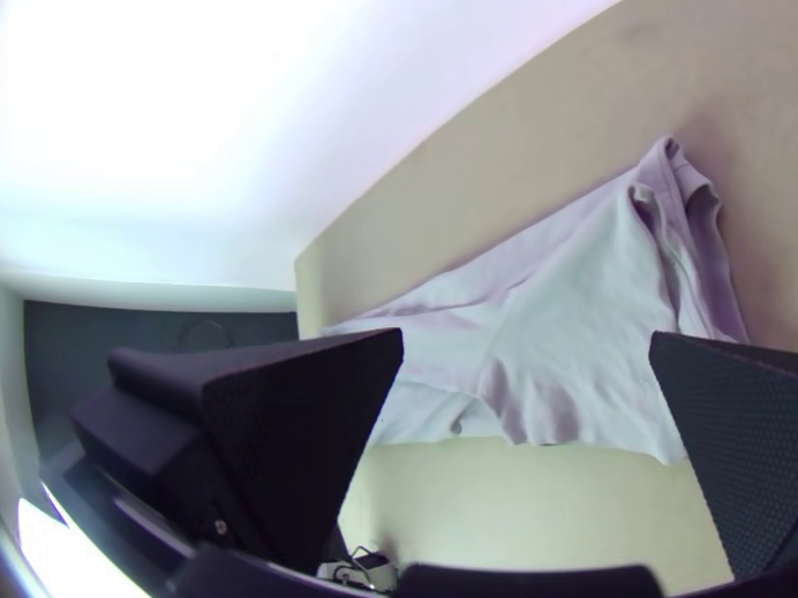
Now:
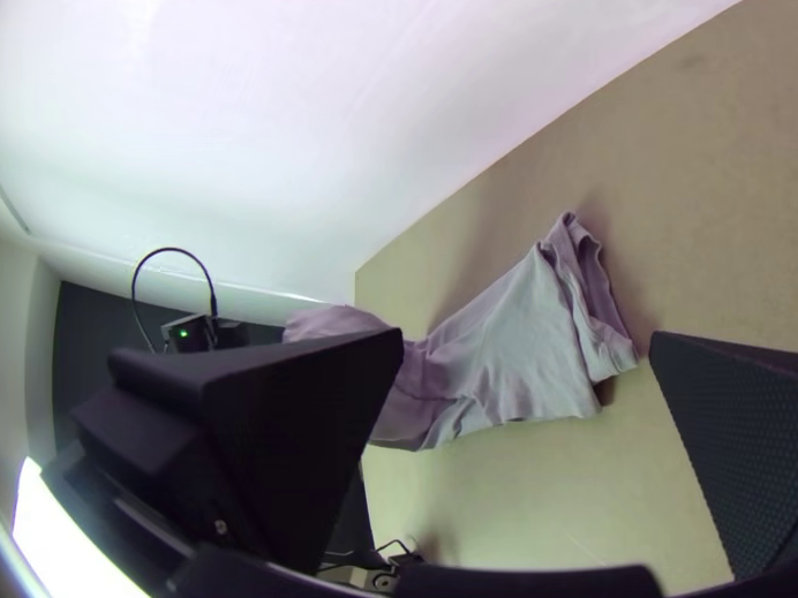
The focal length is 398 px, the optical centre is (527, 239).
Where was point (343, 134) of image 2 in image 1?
[239, 134]
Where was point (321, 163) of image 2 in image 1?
[225, 165]
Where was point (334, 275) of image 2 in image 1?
[274, 264]
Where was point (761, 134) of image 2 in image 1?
[726, 132]
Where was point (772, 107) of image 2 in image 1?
[742, 96]
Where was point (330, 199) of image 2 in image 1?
[245, 198]
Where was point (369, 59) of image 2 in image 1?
[245, 54]
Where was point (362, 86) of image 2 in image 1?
[246, 84]
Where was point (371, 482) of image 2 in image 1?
hidden
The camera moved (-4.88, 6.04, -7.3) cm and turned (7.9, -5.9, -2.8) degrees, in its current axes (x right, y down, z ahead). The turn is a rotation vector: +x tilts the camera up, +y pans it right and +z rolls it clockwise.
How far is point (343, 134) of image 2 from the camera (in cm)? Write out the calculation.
Same point in image 1: (239, 134)
Lens distortion: too large to triangulate
Estimated depth ≈ 51.3 cm
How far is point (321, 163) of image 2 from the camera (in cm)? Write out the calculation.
Same point in image 1: (225, 165)
Lens distortion: too large to triangulate
Estimated depth ≈ 56.2 cm
